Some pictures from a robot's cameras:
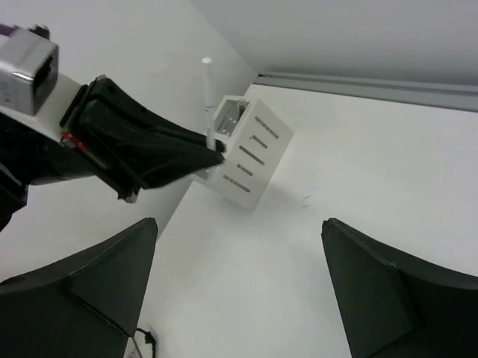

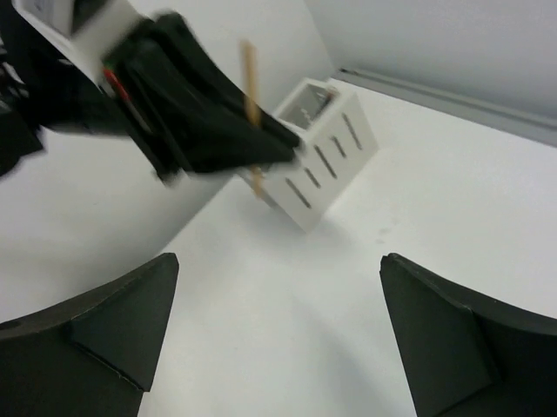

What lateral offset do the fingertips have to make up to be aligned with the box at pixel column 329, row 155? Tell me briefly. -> 2.8 inches right, roughly.
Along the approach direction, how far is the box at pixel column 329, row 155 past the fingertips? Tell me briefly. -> Around 12.2 inches to go.
